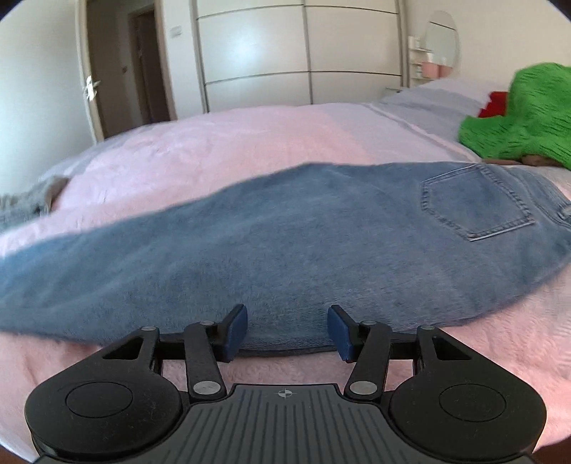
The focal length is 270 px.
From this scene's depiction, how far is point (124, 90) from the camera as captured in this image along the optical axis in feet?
7.876

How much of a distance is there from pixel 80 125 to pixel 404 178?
2504 mm

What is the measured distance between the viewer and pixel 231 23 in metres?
1.511

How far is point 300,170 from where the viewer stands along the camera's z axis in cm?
33.3

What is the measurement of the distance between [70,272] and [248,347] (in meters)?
0.203

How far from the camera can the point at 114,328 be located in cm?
14.8

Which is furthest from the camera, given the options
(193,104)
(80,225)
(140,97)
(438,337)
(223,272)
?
(140,97)

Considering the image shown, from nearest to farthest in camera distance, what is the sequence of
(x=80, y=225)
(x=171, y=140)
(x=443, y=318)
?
1. (x=443, y=318)
2. (x=80, y=225)
3. (x=171, y=140)

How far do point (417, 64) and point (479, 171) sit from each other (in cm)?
201.4

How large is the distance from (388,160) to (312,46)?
1.871 m

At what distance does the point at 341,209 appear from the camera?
0.259 m

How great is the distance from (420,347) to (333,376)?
7.0 centimetres

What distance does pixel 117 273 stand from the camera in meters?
0.197

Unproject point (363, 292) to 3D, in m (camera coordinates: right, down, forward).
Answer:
(0.054, 0.031, 0.176)

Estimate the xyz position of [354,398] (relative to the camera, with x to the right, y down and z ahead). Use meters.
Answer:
(0.016, 0.036, 0.054)

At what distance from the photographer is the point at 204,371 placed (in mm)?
65

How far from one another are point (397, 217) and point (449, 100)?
0.898m

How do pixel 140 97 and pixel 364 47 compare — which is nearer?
pixel 364 47

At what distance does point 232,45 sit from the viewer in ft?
5.362

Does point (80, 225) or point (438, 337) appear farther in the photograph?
point (80, 225)

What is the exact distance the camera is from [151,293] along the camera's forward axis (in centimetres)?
17.7

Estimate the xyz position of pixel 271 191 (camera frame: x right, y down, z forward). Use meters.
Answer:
(-0.016, -0.065, 0.305)

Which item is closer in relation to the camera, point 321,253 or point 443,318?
point 443,318
